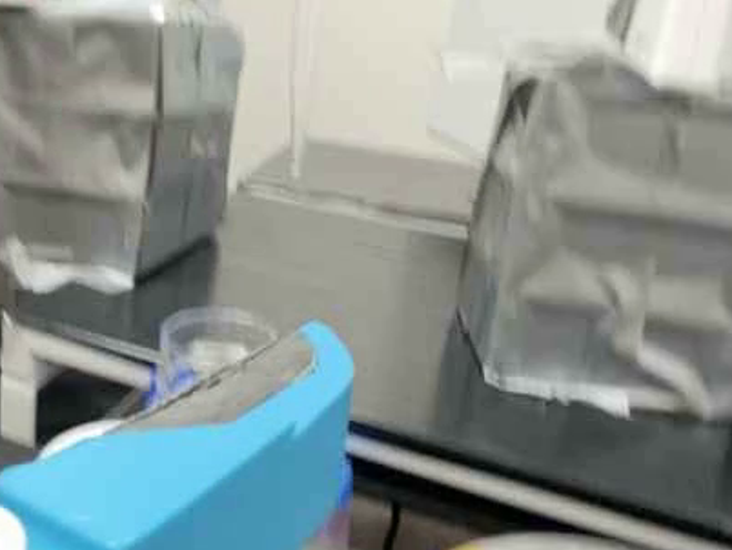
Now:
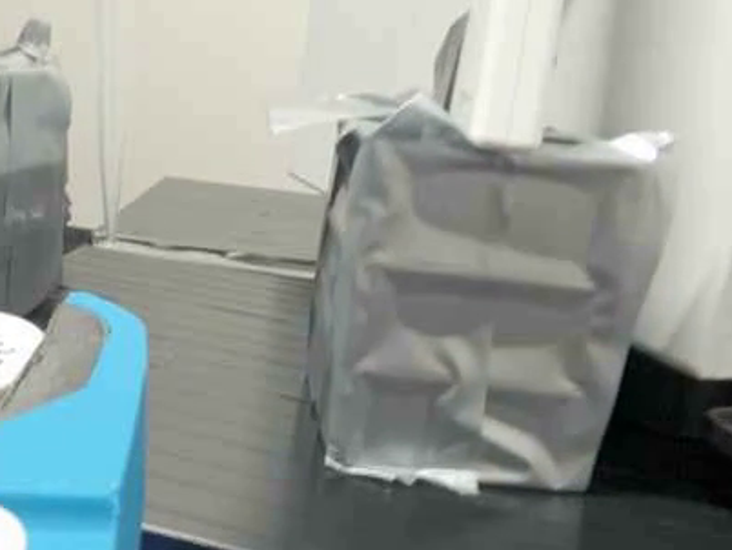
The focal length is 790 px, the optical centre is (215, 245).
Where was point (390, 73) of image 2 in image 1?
[551, 30]
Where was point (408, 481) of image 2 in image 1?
[564, 402]
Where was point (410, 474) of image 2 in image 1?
[566, 395]
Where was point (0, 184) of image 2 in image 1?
[189, 119]
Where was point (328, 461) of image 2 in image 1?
[486, 379]
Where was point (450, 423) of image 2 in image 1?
[607, 348]
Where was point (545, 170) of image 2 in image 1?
[719, 111]
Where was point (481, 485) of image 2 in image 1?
[633, 410]
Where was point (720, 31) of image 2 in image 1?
out of view
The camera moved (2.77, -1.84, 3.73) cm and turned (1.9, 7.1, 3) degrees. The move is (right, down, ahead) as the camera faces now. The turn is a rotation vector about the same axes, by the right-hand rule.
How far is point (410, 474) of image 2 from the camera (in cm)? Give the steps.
In image 1: (566, 395)
Lens distortion: small
With the camera's turn undone = (566, 395) rotated by (-1.9, -7.1, -3) degrees = (464, 399)
Parallax in y = 399 - 474 = -75 px
Pixels from centre = 399 - 245 = 154 px
Depth = (focal length × move down - pixels from centre × move ahead) / parallax = (790 × (-1.84) - 154 × 3.73) / (-75) = (-1453.6 - 574.42) / (-75) = -2028.02 / (-75) = 27.0 cm
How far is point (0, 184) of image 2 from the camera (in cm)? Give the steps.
In image 1: (189, 119)
Lens distortion: small
With the camera's turn undone = (189, 119) rotated by (-1.9, -7.1, -3) degrees = (85, 148)
Parallax in x = 85 - 0 = 85 px
Pixels from centre = 85 - 215 = -130 px
Depth = (focal length × move right - pixels from centre × move ahead) / parallax = (790 × 2.77 - (-130) × 3.73) / 85 = (2188.3 - (-484.9)) / 85 = 2673.2 / 85 = 31.4 cm
